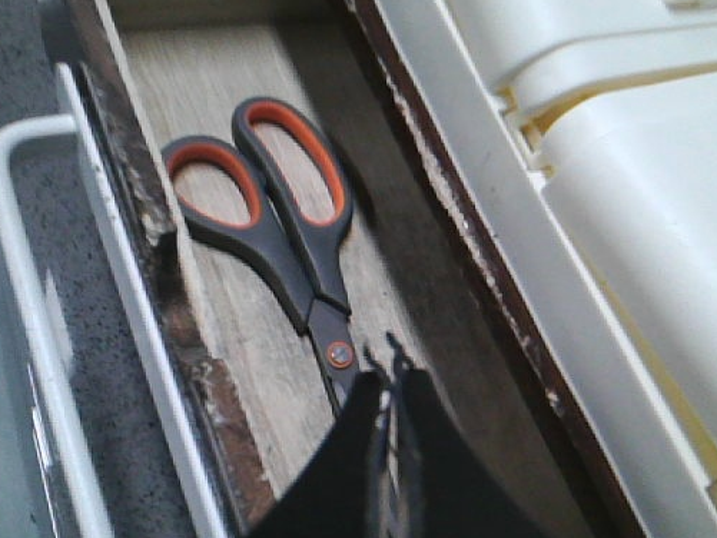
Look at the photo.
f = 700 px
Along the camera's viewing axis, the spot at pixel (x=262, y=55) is 31.9 centimeters out.
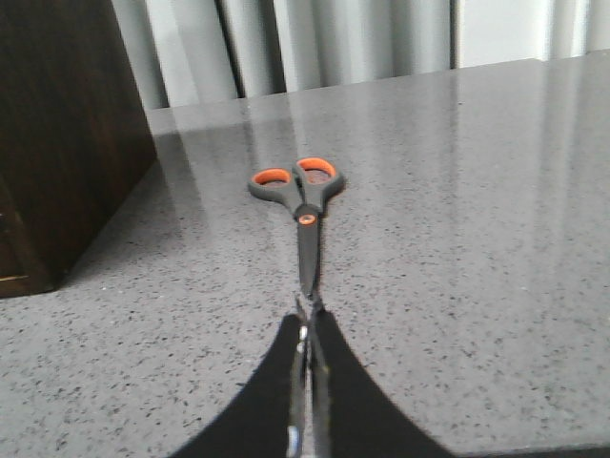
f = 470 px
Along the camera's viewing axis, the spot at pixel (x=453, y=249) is 28.6 centimeters out.
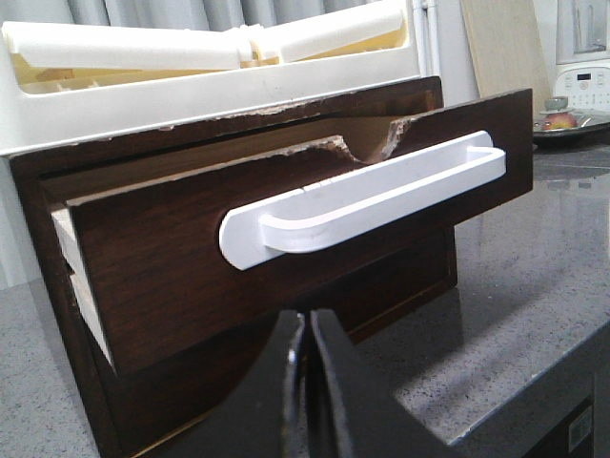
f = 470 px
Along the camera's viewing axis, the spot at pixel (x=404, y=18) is 40.0 centimeters out.
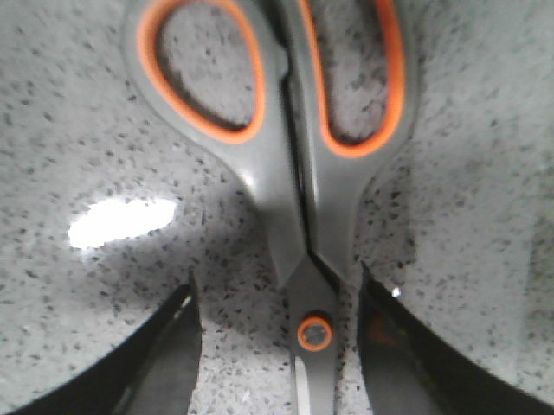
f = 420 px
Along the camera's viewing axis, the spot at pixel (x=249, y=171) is 11.9 centimeters out.
